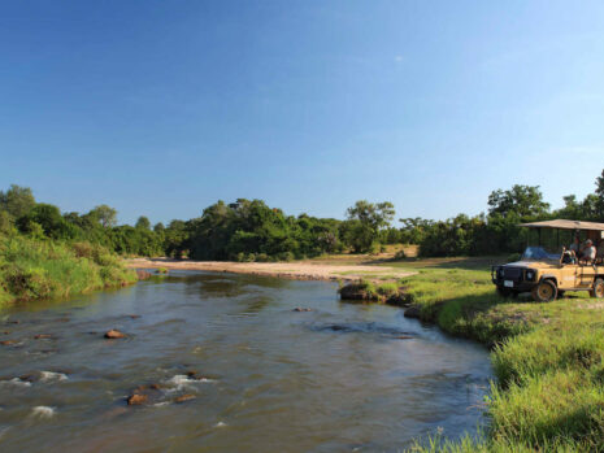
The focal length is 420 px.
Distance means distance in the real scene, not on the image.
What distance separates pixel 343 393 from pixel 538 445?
403 centimetres

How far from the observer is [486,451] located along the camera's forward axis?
4.38 meters

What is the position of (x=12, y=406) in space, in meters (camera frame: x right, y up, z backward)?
(-5.02, -3.14, -7.35)

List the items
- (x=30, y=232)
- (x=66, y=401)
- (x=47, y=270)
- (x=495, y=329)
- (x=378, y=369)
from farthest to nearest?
(x=30, y=232) > (x=47, y=270) > (x=495, y=329) > (x=378, y=369) > (x=66, y=401)

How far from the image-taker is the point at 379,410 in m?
7.19

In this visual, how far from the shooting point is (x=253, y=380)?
352 inches

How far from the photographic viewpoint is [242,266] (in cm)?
5242

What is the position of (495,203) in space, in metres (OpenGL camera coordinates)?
(24.26, 2.90, -51.78)

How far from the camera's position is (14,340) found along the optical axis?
39.6ft

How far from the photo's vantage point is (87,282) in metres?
25.6

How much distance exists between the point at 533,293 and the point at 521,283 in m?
0.60

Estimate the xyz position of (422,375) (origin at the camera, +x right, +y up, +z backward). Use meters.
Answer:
(2.65, -3.28, -9.09)

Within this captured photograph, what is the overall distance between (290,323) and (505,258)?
101 feet

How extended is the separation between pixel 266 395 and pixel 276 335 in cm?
544

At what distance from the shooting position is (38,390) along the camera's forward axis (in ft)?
27.0

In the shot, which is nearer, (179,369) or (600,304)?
(179,369)

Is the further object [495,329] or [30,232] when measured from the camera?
[30,232]

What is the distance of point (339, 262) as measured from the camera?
52.7m

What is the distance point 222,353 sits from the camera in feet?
36.8

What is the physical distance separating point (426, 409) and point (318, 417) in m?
1.90

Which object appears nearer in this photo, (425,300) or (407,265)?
(425,300)

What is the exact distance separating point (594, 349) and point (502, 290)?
283 inches

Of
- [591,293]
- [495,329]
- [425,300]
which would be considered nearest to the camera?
[495,329]
